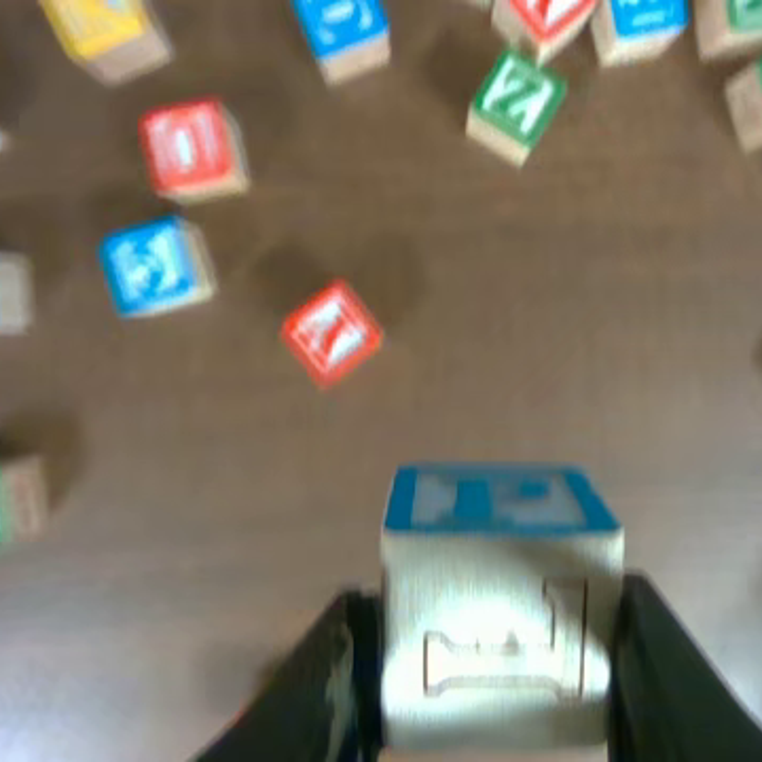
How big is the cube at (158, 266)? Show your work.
True span ≈ 3.9 cm
Endpoints: (108, 282), (205, 253)
Span in pixels = √((205 − 108)² + (282 − 253)²) = 101 px
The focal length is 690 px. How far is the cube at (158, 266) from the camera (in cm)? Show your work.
Depth = focal length × true span ÷ span in pixels = 690 × 3.9 ÷ 101 = 26.6 cm
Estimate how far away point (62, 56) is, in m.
0.293
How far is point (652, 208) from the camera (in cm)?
31.6
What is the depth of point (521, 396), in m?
0.320
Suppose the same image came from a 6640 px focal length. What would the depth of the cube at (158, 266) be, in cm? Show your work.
Depth = focal length × true span ÷ span in pixels = 6640 × 3.9 ÷ 101 = 256.4 cm
